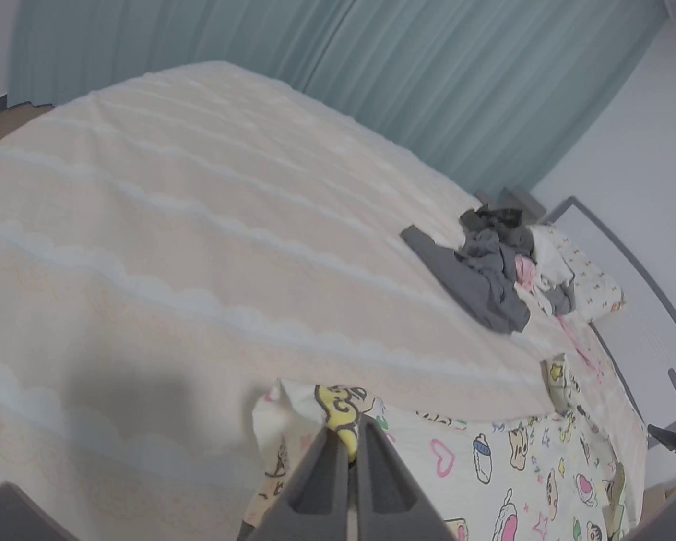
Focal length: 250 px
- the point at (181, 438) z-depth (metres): 0.078
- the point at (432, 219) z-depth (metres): 0.436
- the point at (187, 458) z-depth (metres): 0.074
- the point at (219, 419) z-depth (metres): 0.091
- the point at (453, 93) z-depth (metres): 1.051
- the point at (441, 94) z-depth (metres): 1.055
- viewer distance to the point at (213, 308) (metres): 0.127
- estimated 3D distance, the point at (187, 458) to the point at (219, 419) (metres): 0.021
